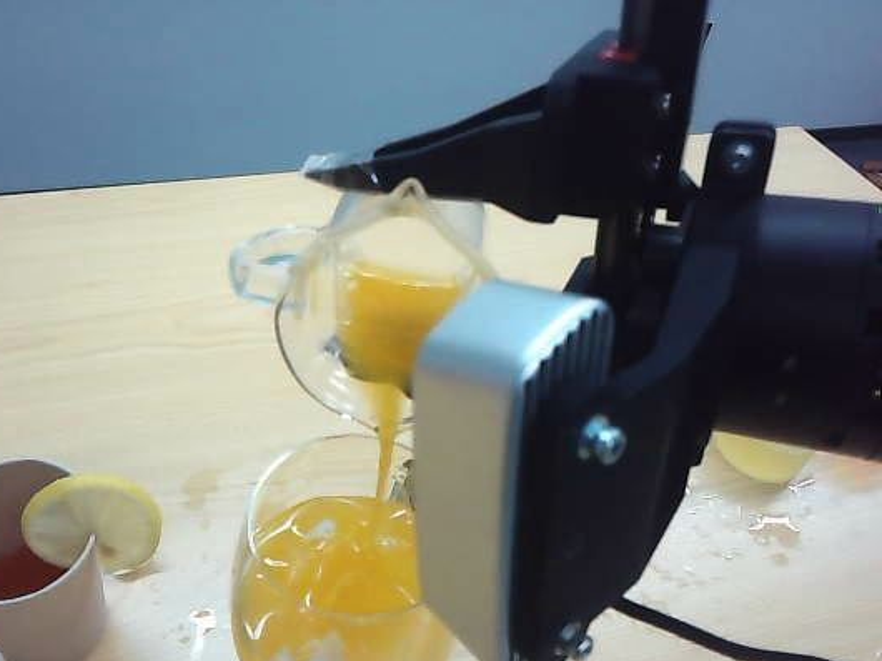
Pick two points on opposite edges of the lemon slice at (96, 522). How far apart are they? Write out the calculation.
Actual size ≈ 5.8 cm
Edge pixels: (24, 511), (162, 532)
Apparent size = sqrt((162 - 24)^2 + (532 - 511)^2) = 140 px
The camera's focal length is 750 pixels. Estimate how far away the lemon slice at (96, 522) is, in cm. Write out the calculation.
Depth = focal length * actual size / apparent size = 750 * 5.8 / 140 = 31.1 cm
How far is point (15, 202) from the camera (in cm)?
64.7
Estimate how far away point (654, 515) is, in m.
0.15
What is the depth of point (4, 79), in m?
1.58
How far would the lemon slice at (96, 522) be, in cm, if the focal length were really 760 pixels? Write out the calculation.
Depth = focal length * actual size / apparent size = 760 * 5.8 / 140 = 31.5 cm
